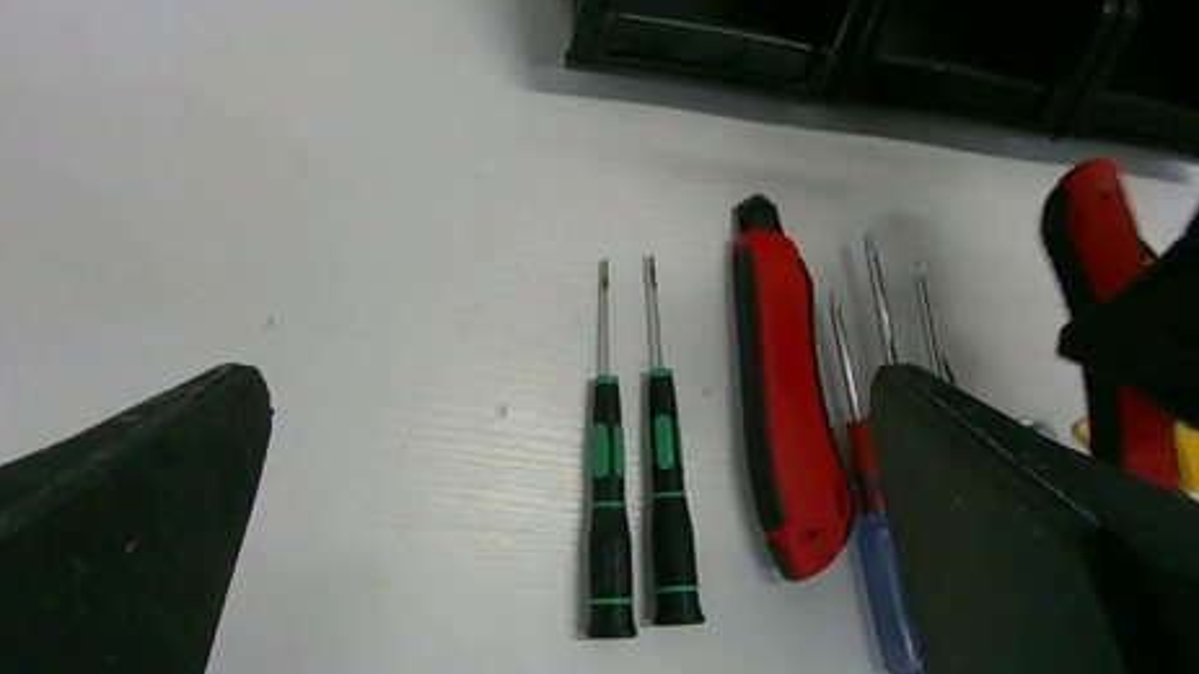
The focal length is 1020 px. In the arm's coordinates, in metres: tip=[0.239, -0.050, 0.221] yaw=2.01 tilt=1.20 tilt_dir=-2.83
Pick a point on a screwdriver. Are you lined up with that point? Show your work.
Screwdriver: pixel (677, 597)
Going straight down, the gripper lands at: (395, 500)
Offset right in the picture ≈ 0.103 m
Offset up in the picture ≈ -0.034 m
Picture right, in the arm's axes = (cos(yaw), sin(yaw)) = (cos(2.01), sin(2.01)) = (-0.425, 0.905)
Picture up, in the arm's axes = (-sin(yaw), cos(yaw)) = (-0.905, -0.425)
Move = offset right × picture right + offset up × picture up = 0.103 × (-0.425, 0.905) + (-0.034) × (-0.905, -0.425) = (-0.013, 0.108) m
Goal = tip + move = (0.239, -0.050) + (-0.013, 0.108) = (0.226, 0.058) m
Distance to move = √((-0.013)² + 0.108²) = 0.109 m
Lined up (within 0.02 m)? 0.109 ≥ 0.02, so no
